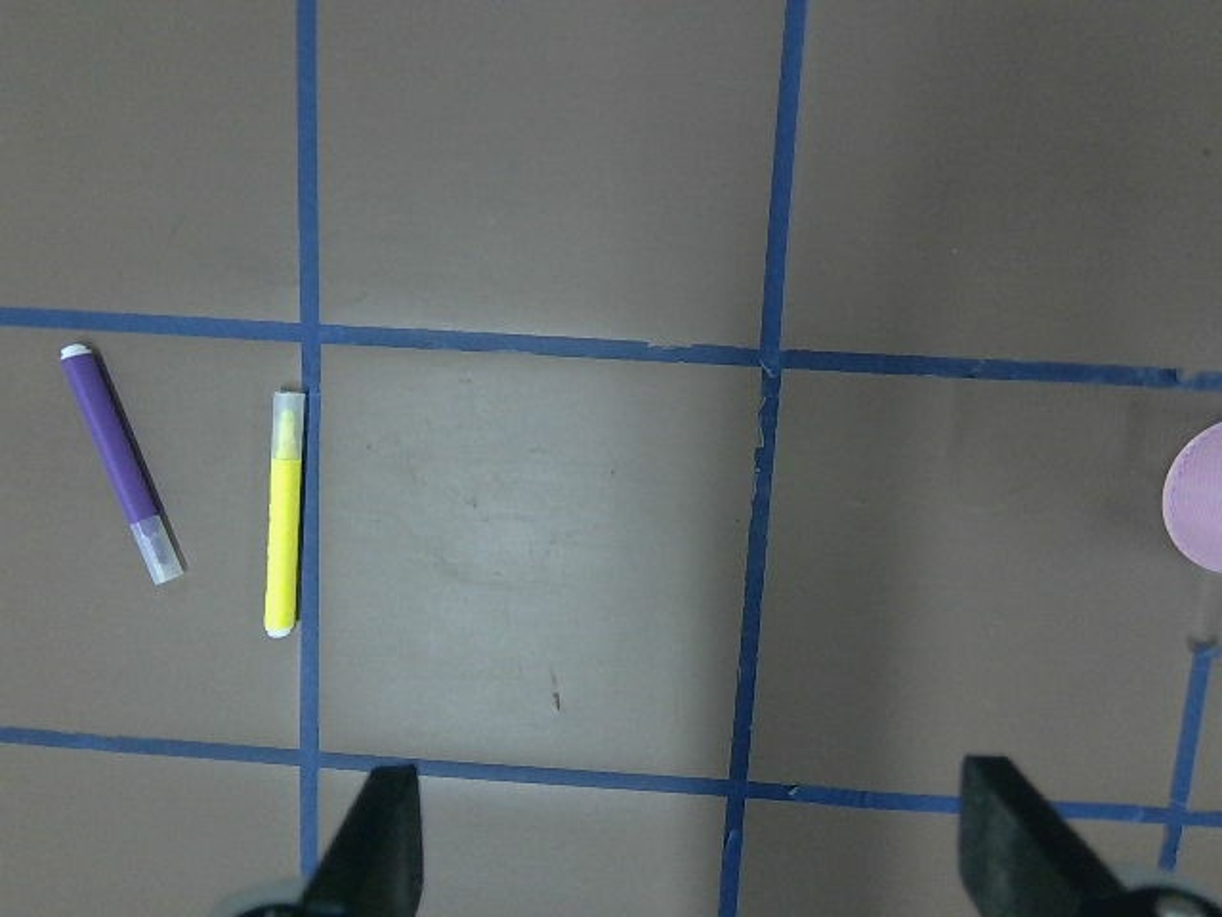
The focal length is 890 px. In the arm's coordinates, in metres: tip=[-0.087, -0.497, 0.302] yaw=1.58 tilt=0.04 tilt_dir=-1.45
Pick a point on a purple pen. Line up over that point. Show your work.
Purple pen: at (79, 362)
Where the gripper would land: (665, 501)
Error right in the picture ≈ -0.305 m
Error up in the picture ≈ 0.080 m
Picture right, in the arm's axes = (cos(yaw), sin(yaw)) = (cos(1.58), sin(1.58)) = (-0.009, 1.000)
Picture up, in the arm's axes = (-sin(yaw), cos(yaw)) = (-1.000, -0.009)
Move = error right × picture right + error up × picture up = -0.305 × (-0.009, 1.000) + 0.080 × (-1.000, -0.009) = (-0.077, -0.306) m
Goal = tip + move = (-0.087, -0.497) + (-0.077, -0.306) = (-0.164, -0.803) m
Length of the move = √((-0.077)² + (-0.306)²) = 0.316 m
Lined up already (within 0.02 m)? 0.316 ≥ 0.02, so no
